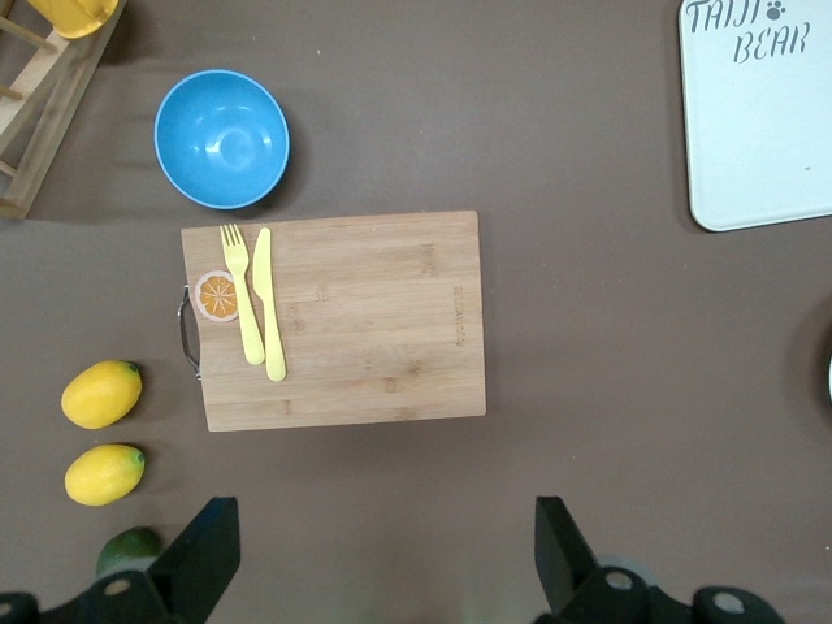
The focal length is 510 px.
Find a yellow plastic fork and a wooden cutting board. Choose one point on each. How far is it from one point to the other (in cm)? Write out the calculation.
Yellow plastic fork: at (241, 290), depth ≈ 55.6 cm
Wooden cutting board: at (365, 319), depth ≈ 57.0 cm
Difference in the image plane ≈ 14.0 cm
Depth difference = 57.0 - 55.6 = 1.4 cm
Straight-line distance = sqrt(difference in the image plane^2 + depth difference^2) = sqrt(14.0^2 + 1.4^2) = 14.1 cm
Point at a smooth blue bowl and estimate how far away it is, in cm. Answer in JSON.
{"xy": [222, 138], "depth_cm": 53.6}
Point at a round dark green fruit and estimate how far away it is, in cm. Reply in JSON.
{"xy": [128, 550], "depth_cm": 57.8}
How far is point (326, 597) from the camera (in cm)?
63.9
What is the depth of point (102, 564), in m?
0.576
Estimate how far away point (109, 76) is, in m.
0.538
